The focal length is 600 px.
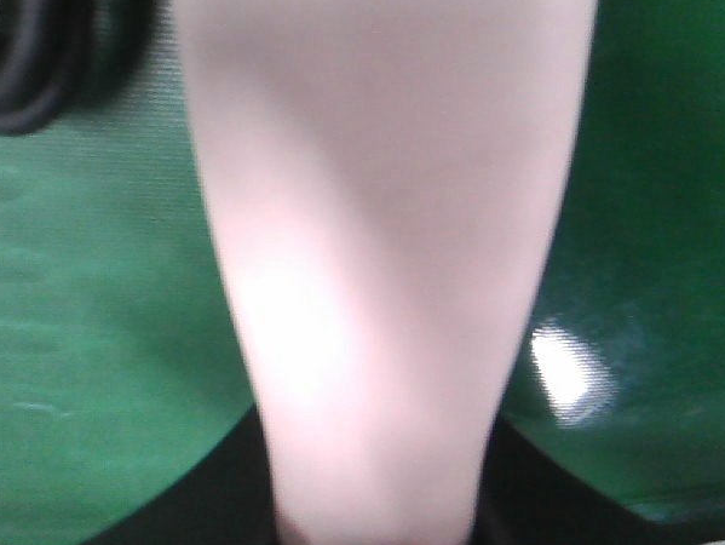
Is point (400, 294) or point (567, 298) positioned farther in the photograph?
point (567, 298)

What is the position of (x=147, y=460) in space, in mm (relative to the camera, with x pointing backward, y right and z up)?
(-181, -64, -56)

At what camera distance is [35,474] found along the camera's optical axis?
0.181m

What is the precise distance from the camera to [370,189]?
0.065m

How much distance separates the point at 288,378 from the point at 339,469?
1.4 cm

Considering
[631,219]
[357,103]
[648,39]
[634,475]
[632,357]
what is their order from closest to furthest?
[357,103] → [648,39] → [631,219] → [632,357] → [634,475]

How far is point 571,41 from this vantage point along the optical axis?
0.072 metres

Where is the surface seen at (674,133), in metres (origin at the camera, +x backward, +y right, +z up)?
(-0.130, 0.068, 0.030)

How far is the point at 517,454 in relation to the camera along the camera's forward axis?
0.289 feet

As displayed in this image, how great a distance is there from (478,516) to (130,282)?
0.374 ft

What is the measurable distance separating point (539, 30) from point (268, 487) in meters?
0.060

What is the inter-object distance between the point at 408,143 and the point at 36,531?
0.178 meters

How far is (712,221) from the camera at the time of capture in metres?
0.141

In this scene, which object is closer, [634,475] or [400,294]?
[400,294]

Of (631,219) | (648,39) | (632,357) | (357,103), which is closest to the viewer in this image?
(357,103)

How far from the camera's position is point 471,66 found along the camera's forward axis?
0.195ft

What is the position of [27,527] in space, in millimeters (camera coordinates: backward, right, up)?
(-182, -99, -76)

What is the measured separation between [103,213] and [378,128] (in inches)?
4.04

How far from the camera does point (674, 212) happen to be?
140 millimetres

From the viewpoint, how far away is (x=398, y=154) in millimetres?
63

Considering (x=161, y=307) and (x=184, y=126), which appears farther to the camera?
(x=161, y=307)

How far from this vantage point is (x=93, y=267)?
5.91 inches
